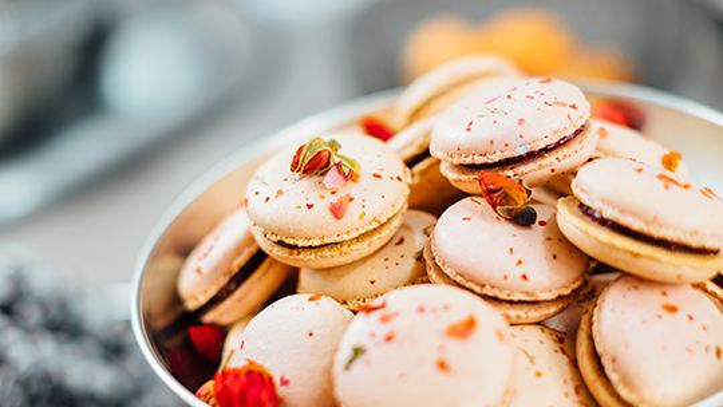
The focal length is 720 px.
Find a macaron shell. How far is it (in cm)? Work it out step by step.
Position in the image: (529, 166)
Edge pixels: (450, 181), (592, 151)
Size in the image = √((592 − 450)² + (181 − 151)²) = 145 px
Physical size ≈ 4.1 cm
Distance = focal length × physical size / size in the image = 720 × 4.1 / 145 = 20.4 cm
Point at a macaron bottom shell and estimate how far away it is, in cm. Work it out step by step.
Position in the image: (632, 249)
Edge pixels: (557, 221), (711, 277)
Size in the image = √((711 − 557)² + (277 − 221)²) = 164 px
Physical size ≈ 4.1 cm
Distance = focal length × physical size / size in the image = 720 × 4.1 / 164 = 18.0 cm
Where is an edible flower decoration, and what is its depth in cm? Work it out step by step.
Position in the image: (326, 162)
Edge pixels: (296, 153), (358, 173)
Size in the image = √((358 − 296)² + (173 − 153)²) = 65 px
Physical size ≈ 1.9 cm
Distance = focal length × physical size / size in the image = 720 × 1.9 / 65 = 21.0 cm
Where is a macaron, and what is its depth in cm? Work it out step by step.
Position in the image: (514, 133)
Edge pixels: (430, 147), (588, 119)
Size in the image = √((588 − 430)² + (147 − 119)²) = 160 px
Physical size ≈ 4.6 cm
Distance = focal length × physical size / size in the image = 720 × 4.6 / 160 = 20.7 cm
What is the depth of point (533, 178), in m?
0.205
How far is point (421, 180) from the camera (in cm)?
24.3
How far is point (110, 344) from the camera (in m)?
0.269
